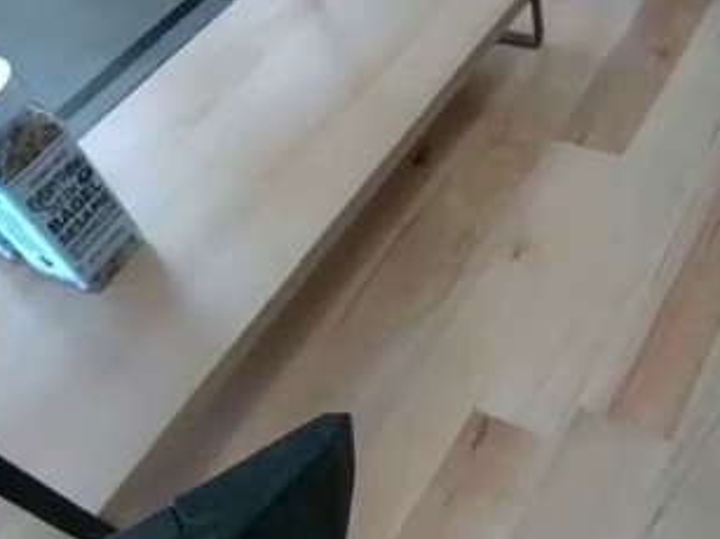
Q: From this vantage point, how far off is the spot at (214, 41)? Tell me briefly.
A: Looks like 21.0 inches.
Q: Is the spot at (202, 420) more remote from the camera than the spot at (460, 50)? Yes or no?
A: no
Q: checking depth order, the spot at (78, 90) or the spot at (531, 76) nearer the camera? Answer in a sentence.
A: It looks like the spot at (531, 76) is nearer.
Q: Is the spot at (460, 451) less than 6 inches from the camera? Yes or no?
A: no
Q: Camera-to-spot at (228, 181) range? Tell me briefly.
A: Around 16.9 inches.
Q: Kindly provide the distance between the spot at (214, 41) and the spot at (531, 76). Answer in a sentence.
A: That's roughly 8.3 inches.
Q: Give an estimate of the distance between the spot at (202, 420) and the spot at (228, 181). Tell me briefly.
A: About 5.1 inches apart.
